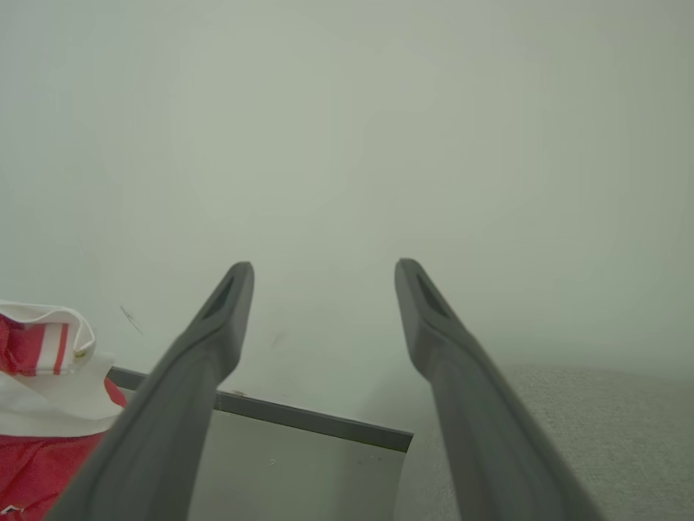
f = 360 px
Who's closer to the camera, pixel <662, 141> or pixel <679, 459>? Reply in plain English.
Closer: pixel <679, 459>
how far behind pixel <499, 119>, depth-wise, is pixel <276, 494>? Roughly is fine. Reply in plain English.
Pixel <276, 494> is 0.15 metres farther back.
So how far is pixel <679, 459> from pixel <413, 217>? Roughly is fine. Reply in plain English.
Roughly 0.29 metres in a straight line.
